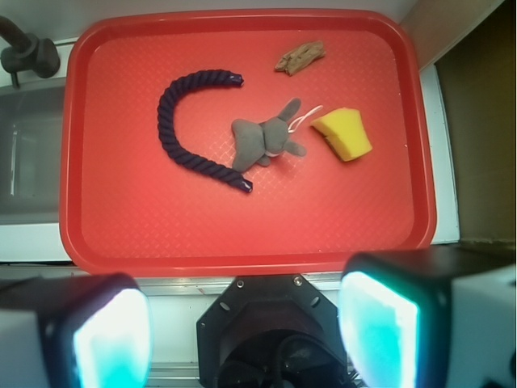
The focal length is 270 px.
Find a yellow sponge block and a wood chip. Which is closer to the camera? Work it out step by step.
Yellow sponge block: pixel (344, 133), depth ≈ 27.6 cm
Wood chip: pixel (300, 57), depth ≈ 30.4 cm
Comparison: 27.6 < 30.4
Closer to the camera: yellow sponge block
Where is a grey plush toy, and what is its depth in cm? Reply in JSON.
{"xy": [262, 141], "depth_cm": 27.2}
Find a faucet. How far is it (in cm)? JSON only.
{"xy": [24, 52], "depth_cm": 28.1}
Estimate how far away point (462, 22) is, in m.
0.23
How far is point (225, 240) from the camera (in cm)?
29.2
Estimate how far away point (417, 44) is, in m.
0.30
